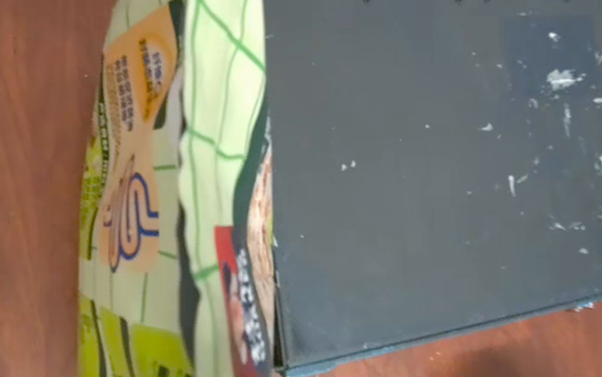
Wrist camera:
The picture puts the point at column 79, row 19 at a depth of 26.7 cm.
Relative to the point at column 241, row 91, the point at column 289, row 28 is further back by 18.8 cm.
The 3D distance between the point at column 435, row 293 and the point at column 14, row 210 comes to 23.7 cm.
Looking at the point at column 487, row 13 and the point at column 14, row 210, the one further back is the point at column 487, row 13.
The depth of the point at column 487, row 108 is 33.2 cm.
